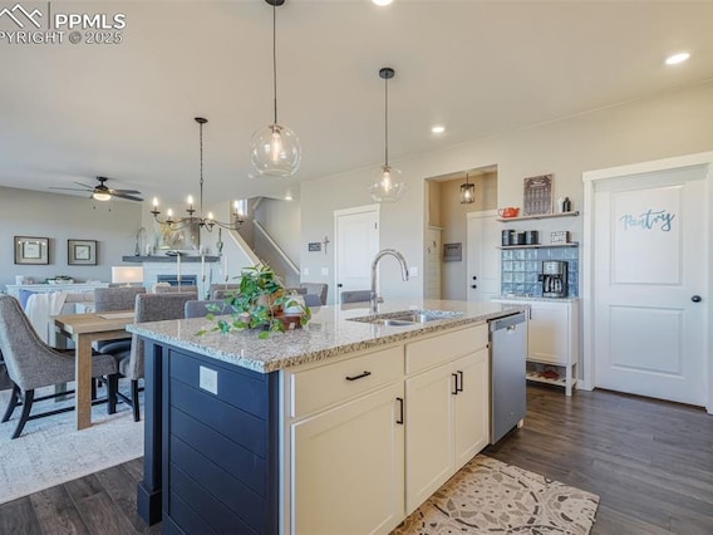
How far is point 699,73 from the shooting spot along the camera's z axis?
2.82 m

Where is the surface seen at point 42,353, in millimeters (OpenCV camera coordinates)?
(-2209, 605, 2716)

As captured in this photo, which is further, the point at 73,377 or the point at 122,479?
the point at 73,377

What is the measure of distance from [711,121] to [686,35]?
0.97 m

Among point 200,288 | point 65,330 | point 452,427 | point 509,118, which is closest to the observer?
point 452,427

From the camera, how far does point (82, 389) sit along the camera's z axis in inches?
109

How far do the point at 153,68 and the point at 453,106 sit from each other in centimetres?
249

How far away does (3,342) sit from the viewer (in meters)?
2.69

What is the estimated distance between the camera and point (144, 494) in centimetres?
175

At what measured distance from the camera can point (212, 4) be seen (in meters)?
2.16

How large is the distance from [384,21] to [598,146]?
97.1 inches

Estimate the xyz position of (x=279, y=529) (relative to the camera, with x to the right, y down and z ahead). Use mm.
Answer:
(-235, 804, 1157)

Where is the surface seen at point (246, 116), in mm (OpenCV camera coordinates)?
(-1083, -1500, 3745)

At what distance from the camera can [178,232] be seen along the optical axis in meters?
9.54

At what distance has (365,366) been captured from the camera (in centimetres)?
141

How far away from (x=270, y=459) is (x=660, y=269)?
3.64m

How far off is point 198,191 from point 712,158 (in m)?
7.61

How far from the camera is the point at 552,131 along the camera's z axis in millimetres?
3763

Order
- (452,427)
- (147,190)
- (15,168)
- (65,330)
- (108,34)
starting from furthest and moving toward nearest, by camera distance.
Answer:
(147,190) > (15,168) > (65,330) > (108,34) > (452,427)

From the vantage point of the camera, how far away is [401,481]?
1577 millimetres

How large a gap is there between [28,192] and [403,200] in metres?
7.48

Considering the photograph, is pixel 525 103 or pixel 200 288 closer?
pixel 525 103
